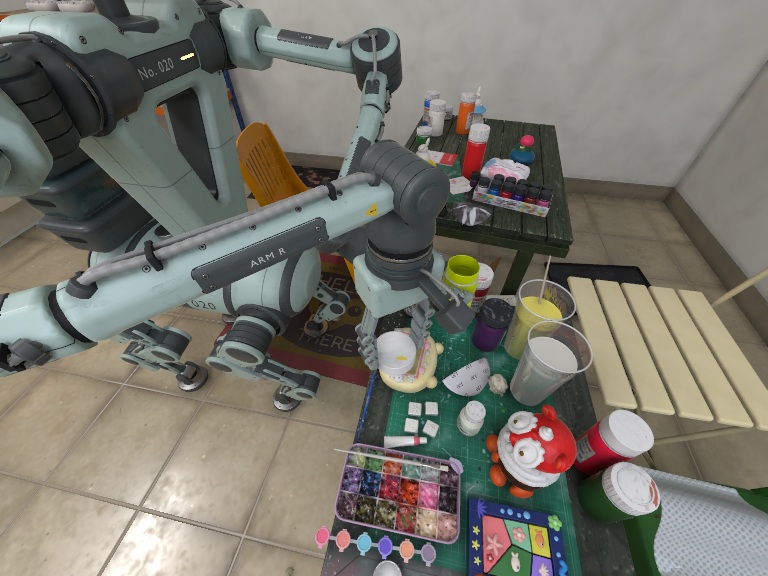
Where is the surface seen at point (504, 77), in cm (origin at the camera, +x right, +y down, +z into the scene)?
(59.6, -104.1, 157.9)

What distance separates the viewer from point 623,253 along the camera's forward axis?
1545mm

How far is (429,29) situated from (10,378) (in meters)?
2.180

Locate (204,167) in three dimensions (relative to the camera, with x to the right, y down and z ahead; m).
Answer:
(-0.367, -0.246, 0.653)

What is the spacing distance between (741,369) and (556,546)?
1.799 ft

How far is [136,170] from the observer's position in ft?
1.655

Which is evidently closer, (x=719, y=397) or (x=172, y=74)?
(x=172, y=74)

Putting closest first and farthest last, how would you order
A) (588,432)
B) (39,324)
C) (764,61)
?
(39,324)
(588,432)
(764,61)

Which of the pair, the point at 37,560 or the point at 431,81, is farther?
the point at 431,81

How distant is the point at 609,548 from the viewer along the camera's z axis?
1.528 ft

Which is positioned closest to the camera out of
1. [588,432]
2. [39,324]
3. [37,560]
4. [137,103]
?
[39,324]

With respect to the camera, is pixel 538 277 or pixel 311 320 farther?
pixel 538 277

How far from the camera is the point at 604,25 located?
1.377 metres

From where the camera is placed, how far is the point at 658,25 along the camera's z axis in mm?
1346

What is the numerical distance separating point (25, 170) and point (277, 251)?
326mm

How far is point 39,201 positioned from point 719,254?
7.637ft

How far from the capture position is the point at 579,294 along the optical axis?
2.545 feet

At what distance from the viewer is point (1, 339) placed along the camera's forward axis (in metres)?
0.160

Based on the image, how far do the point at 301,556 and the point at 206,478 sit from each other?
0.340 m

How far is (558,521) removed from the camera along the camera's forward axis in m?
0.465

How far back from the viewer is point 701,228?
5.107 feet

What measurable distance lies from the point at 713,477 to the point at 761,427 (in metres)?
0.507

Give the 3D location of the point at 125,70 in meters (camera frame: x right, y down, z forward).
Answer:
(-0.344, -0.290, 0.425)
